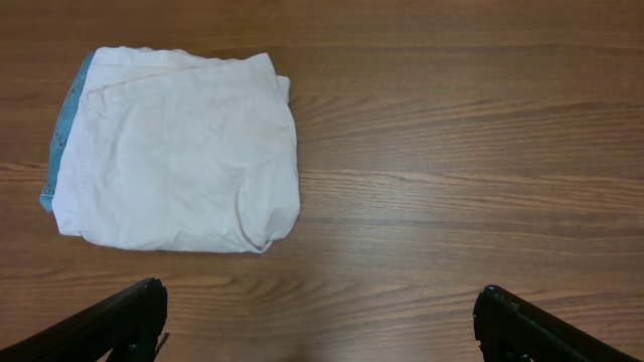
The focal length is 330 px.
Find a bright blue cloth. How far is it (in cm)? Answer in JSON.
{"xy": [70, 106], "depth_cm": 44.3}
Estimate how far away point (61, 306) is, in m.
0.479
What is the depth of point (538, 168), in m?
0.485
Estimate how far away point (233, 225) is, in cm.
42.0
